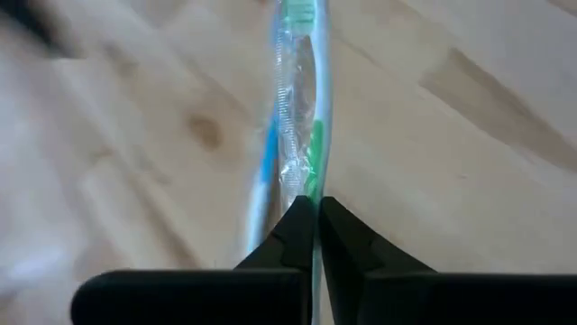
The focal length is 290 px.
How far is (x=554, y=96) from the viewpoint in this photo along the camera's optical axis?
16.1cm

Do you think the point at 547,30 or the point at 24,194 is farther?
the point at 24,194

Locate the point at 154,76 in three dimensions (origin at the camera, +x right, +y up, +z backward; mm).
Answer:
(-114, 75, -243)

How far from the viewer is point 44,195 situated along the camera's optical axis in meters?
0.247

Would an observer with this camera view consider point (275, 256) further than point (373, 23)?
No

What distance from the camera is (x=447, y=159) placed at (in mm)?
169

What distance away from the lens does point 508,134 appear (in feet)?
0.535

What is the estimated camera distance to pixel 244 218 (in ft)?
0.638

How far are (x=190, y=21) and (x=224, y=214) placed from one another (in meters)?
0.167

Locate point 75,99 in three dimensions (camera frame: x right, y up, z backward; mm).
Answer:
(-196, 60, -263)

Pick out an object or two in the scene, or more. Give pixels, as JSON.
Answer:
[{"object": "wrapped green brush", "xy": [302, 135]}]

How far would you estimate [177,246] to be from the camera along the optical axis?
0.667 ft

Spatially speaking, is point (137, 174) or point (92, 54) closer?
point (137, 174)

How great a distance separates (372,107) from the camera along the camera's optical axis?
18.7 cm

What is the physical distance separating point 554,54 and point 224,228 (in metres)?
0.225

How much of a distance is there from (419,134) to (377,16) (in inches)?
3.50

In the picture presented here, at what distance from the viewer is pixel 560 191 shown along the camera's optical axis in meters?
0.151
